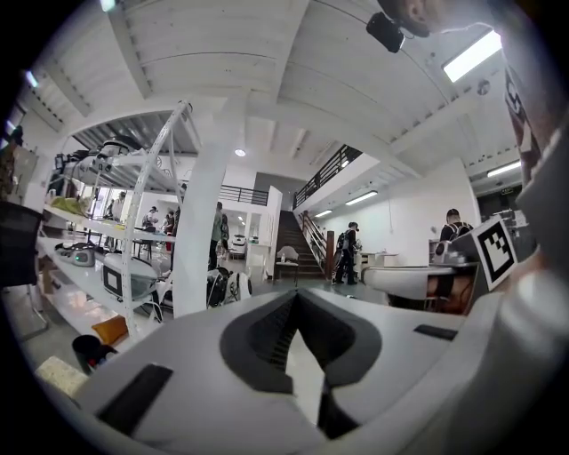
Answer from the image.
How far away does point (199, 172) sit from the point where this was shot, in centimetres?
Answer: Roughly 91.3 cm.
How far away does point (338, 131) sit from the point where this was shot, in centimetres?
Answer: Roughly 145.9 cm.
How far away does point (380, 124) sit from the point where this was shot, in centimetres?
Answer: Roughly 138.5 cm.
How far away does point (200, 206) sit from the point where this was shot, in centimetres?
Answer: Roughly 90.0 cm.
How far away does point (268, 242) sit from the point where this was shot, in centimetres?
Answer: Roughly 300.9 cm.
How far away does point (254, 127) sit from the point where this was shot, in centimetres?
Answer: Roughly 456.4 cm.
